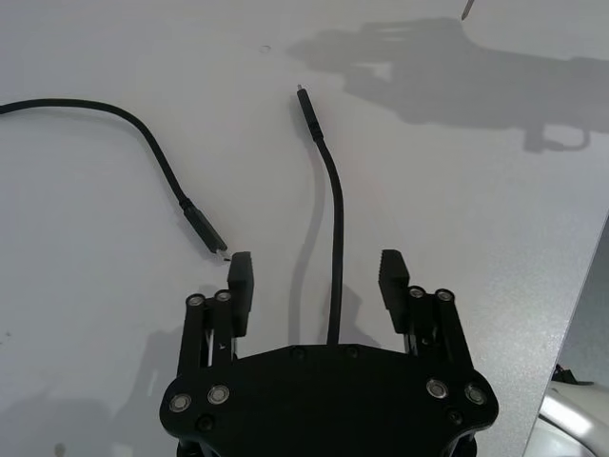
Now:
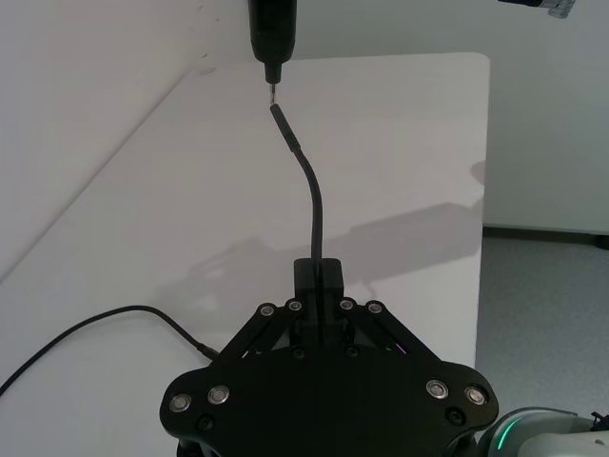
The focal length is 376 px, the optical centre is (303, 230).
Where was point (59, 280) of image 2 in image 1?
[31, 21]
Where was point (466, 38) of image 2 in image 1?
out of view
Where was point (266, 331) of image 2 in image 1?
on the gripper
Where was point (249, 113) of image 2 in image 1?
out of view
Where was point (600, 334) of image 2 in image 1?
[593, 300]
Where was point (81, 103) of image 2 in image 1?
out of view
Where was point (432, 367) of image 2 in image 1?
on the gripper
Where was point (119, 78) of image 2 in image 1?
out of view
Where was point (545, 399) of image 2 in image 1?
hidden
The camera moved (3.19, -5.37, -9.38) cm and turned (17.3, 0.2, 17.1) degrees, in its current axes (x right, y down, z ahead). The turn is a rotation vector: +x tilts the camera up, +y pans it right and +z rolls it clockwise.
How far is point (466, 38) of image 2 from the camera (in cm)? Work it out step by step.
In image 1: out of view, so can't triangulate
Depth by eye: about 90.1 cm
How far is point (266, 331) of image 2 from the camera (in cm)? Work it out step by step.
In image 1: it moves with the camera, so can't triangulate
Depth by eye: about 14.0 cm
